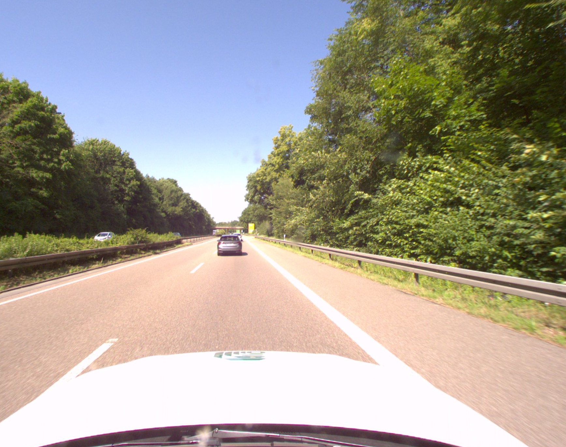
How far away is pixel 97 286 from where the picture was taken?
867 centimetres

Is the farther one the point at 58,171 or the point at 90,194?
the point at 90,194

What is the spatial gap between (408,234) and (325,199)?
7692 mm

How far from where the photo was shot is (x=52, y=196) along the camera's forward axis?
40527 millimetres

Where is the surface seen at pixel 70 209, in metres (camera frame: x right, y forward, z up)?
(-28.49, 38.32, 1.91)

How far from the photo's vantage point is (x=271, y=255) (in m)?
20.5

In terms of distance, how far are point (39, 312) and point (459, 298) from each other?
8640mm

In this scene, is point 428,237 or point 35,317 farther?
point 428,237

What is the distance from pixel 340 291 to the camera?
26.8 ft

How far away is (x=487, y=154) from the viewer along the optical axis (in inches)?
392

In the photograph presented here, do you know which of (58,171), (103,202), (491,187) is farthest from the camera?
(103,202)

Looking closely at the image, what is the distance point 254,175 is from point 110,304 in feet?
152

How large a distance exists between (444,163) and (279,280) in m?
6.49

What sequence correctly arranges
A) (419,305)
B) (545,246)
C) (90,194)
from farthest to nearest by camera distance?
(90,194) → (545,246) → (419,305)

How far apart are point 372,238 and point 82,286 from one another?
12.7 metres

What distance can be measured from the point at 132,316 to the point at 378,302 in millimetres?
5032

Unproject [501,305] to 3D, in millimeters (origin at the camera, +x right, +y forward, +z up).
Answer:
(4179, 6881, -1604)

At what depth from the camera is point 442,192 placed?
34.1ft

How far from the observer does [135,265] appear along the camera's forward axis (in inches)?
581

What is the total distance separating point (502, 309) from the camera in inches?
249

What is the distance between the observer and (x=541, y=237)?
7.06m

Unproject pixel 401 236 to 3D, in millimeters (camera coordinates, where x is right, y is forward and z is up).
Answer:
(4425, 13083, -499)

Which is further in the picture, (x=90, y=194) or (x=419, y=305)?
(x=90, y=194)
